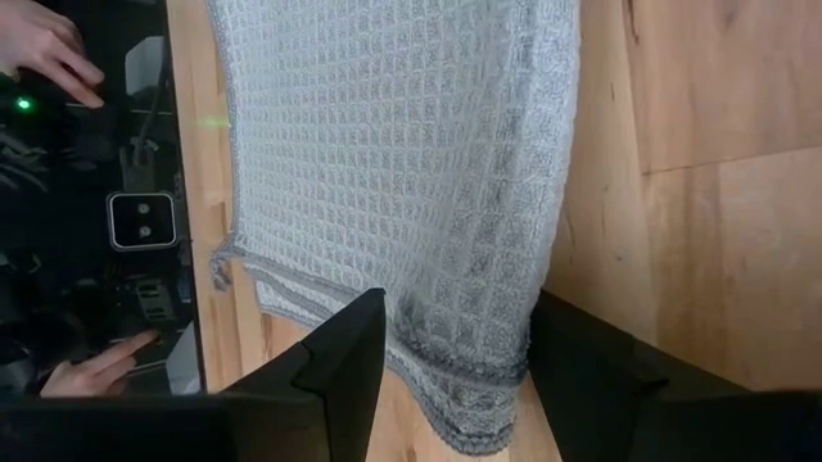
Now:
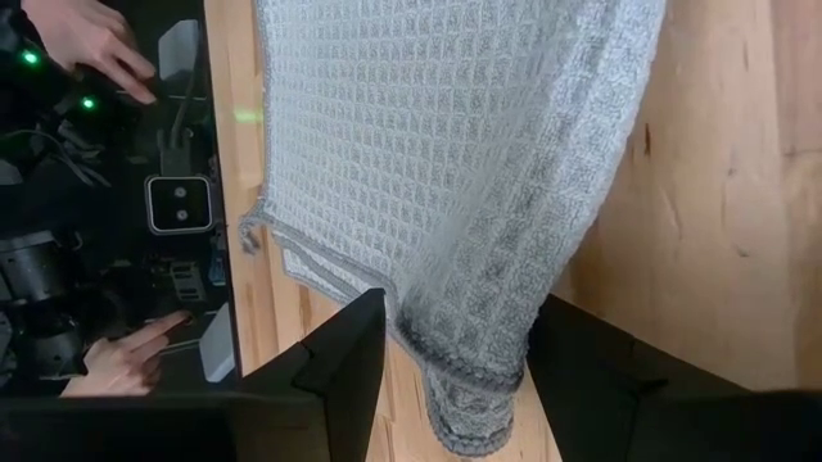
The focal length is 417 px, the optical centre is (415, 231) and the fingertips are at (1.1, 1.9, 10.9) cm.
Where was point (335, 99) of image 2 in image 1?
[299, 124]
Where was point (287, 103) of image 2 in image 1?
[253, 136]
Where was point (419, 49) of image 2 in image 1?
[373, 67]
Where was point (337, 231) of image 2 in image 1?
[307, 253]
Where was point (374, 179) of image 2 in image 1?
[340, 196]
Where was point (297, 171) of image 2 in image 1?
[266, 200]
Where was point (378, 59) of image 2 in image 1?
[336, 81]
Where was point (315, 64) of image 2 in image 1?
[278, 94]
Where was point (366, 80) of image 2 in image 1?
[327, 102]
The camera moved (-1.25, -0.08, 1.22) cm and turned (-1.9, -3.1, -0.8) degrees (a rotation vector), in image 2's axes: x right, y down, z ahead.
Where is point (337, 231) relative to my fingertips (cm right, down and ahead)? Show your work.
In image 1: (307, 253)
Lens distortion: small
Without the rotation = (307, 253) rotated by (1.9, 3.1, 0.8) degrees = (331, 238)
Parallax in y = 238 - 231 = 7 px, too small to triangulate
Depth by eye ≈ 18.7 cm
Right of the camera = (x - centre x) × depth / focal length = (337 - 415) × 18.7 / 417 = -3.5 cm
Down from the camera = (y - centre y) × depth / focal length = (231 - 231) × 18.7 / 417 = 0.0 cm
From the fingertips = (right, down, depth) - fingertips = (-3.5, 0.0, 18.7) - (1.1, 1.9, 10.9) = (-4.6, -1.9, 7.8) cm
Is that point where the fingertips would close? no
